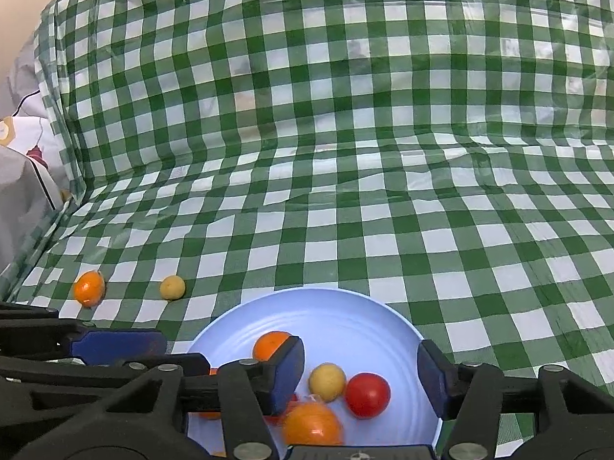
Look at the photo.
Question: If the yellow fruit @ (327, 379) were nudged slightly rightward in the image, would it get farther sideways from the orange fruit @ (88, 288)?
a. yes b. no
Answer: a

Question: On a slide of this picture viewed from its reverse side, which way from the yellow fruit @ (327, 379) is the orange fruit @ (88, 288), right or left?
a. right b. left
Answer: a

